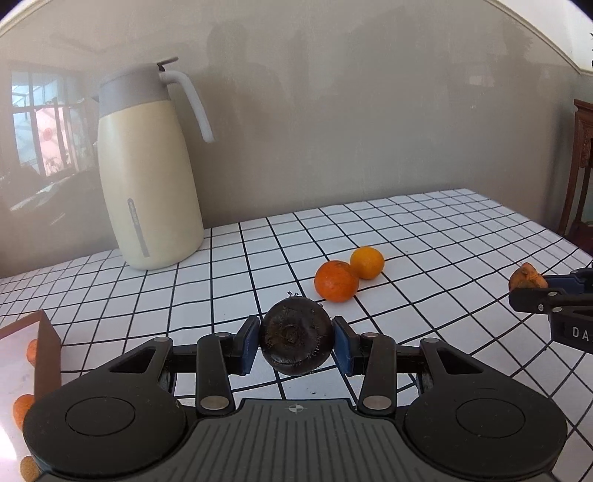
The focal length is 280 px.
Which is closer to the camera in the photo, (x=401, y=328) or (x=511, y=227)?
(x=401, y=328)

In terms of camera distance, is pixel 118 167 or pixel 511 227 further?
pixel 511 227

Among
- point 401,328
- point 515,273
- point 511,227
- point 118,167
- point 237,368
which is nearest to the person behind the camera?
point 237,368

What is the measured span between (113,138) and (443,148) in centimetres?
61.2

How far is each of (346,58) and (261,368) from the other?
1.611ft

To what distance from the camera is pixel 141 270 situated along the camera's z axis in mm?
348

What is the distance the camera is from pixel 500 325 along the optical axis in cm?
20.9

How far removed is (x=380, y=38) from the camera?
1.253ft

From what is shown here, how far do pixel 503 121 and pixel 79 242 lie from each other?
40.66 inches

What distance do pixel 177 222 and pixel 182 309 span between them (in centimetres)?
12.4

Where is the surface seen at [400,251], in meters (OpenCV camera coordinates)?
(0.134, -0.006, 0.342)

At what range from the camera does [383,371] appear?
0.076 m

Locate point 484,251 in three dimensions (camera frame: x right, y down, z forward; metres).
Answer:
(0.263, -0.008, 0.323)

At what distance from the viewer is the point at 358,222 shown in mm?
426

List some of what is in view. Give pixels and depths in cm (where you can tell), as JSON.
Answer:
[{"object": "brown-walled tray", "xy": [46, 345]}, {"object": "dark round fruit", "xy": [295, 343], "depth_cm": 13.1}, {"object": "checked tablecloth", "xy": [230, 282], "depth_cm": 31.1}]

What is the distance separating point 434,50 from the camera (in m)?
0.406

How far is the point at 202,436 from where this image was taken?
48mm

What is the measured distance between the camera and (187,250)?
1.183ft
